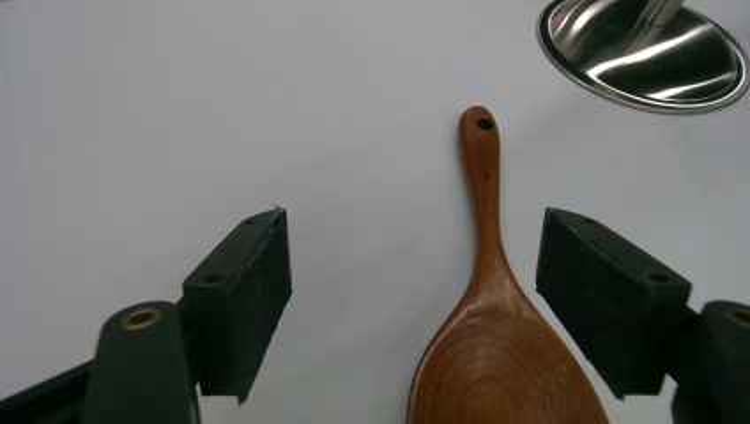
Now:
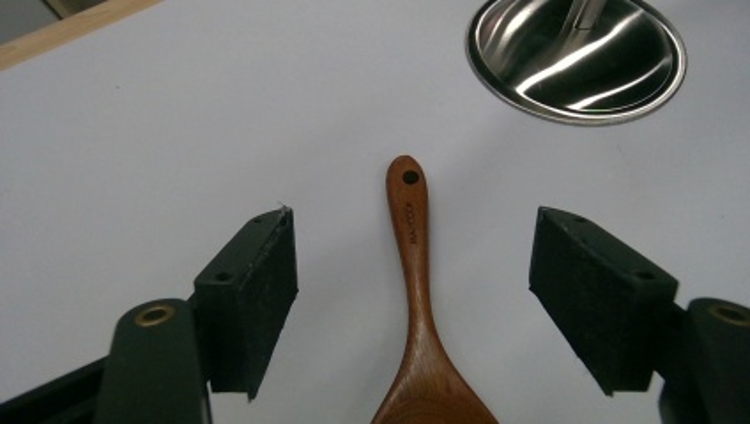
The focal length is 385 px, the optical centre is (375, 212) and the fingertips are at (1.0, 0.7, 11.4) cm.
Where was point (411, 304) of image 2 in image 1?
[481, 232]
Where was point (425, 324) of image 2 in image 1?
[496, 249]
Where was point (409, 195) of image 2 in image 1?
[483, 139]
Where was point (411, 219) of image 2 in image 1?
[484, 159]
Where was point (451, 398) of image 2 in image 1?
[522, 321]
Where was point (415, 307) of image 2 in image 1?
[486, 234]
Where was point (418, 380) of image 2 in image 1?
[489, 299]
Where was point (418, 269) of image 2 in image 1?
[490, 202]
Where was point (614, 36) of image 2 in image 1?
[688, 38]
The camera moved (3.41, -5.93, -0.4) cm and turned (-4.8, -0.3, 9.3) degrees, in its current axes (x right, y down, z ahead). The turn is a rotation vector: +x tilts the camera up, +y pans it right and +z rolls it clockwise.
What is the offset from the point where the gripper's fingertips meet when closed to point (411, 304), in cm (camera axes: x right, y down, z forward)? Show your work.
In image 1: (481, 232)
Lens distortion: small
Without the rotation = (481, 232) rotated by (4.8, 0.3, -9.3) degrees = (483, 182)
Parallax in y = 182 − 304 = -122 px
Pixels from centre = 182 − 212 = -30 px
Depth = (focal length × move down − pixels from centre × move ahead) ÷ parallax = (385 × (-5.93) − (-30) × (-0.4)) ÷ (-122) = (-2283.05 − 12) ÷ (-122) = -2295.05 ÷ (-122) = 18.8 cm
Right of the camera = (x − centre x) × depth ÷ focal length = (411 − 375) × 18.8 ÷ 385 = 1.8 cm
Down from the camera = (y − centre y) × depth ÷ focal length = (304 − 212) × 18.8 ÷ 385 = 4.5 cm
Offset = (right, down, depth) − fingertips = (1.8, 4.5, 18.8) − (1.0, 0.7, 11.4) = (0.8, 3.8, 7.4) cm
Would closing now pinch that exact spot? no
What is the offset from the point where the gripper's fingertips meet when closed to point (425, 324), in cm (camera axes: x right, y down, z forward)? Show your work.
In image 1: (496, 249)
Lens distortion: small
Without the rotation = (496, 249) rotated by (4.8, 0.3, -9.3) degrees = (500, 197)
Parallax in y = 197 − 324 = -127 px
Pixels from centre = 197 − 212 = -15 px
Depth = (focal length × move down − pixels from centre × move ahead) ÷ parallax = (385 × (-5.93) − (-15) × (-0.4)) ÷ (-127) = (-2283.05 − 6) ÷ (-127) = -2289.05 ÷ (-127) = 18.0 cm
Right of the camera = (x − centre x) × depth ÷ focal length = (425 − 375) × 18.0 ÷ 385 = 2.3 cm
Down from the camera = (y − centre y) × depth ÷ focal length = (324 − 212) × 18.0 ÷ 385 = 5.2 cm
Offset = (right, down, depth) − fingertips = (2.3, 5.2, 18.0) − (1.0, 0.7, 11.4) = (1.3, 4.5, 6.6) cm
Would closing now pinch that exact spot? no
